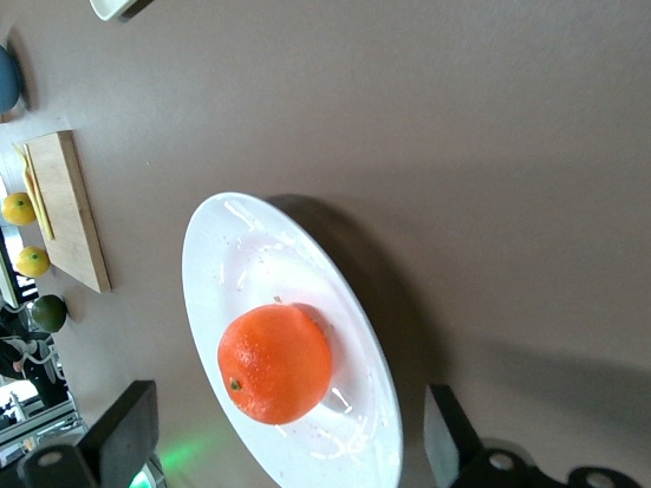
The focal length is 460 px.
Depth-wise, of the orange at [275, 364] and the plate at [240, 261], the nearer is the orange.
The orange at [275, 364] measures 69 mm across.
